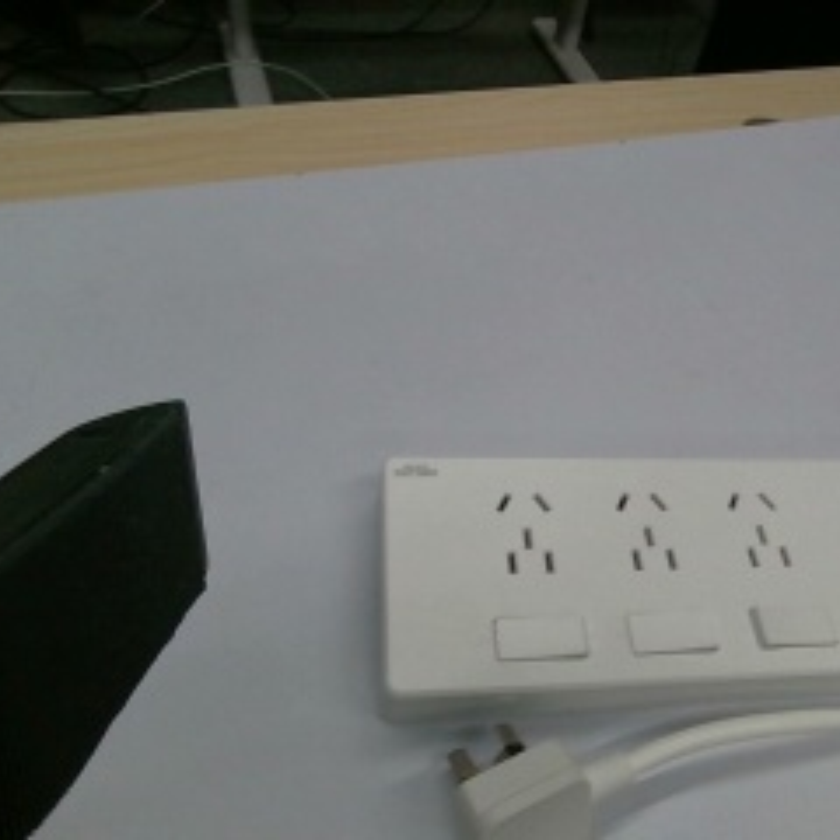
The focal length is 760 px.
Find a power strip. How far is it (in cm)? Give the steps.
Position in the image: (670, 586)
Edges: (689, 460), (689, 701)
Apparent size = 701 - 460 = 241 px
Actual size ≈ 8.9 cm
Distance from the camera = focal length * actual size / apparent size = 760 * 8.9 / 241 = 28.1 cm
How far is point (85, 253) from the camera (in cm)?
33.7
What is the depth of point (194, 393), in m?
0.302
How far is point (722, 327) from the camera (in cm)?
38.2
